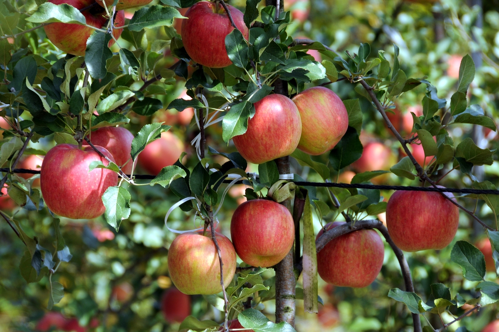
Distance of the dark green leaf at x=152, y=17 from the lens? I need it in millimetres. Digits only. 725
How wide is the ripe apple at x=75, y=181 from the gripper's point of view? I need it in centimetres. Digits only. 8.5
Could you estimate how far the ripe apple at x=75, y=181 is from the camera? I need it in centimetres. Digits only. 75.3
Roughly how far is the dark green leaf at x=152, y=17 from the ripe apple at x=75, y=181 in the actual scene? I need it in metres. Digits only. 0.193
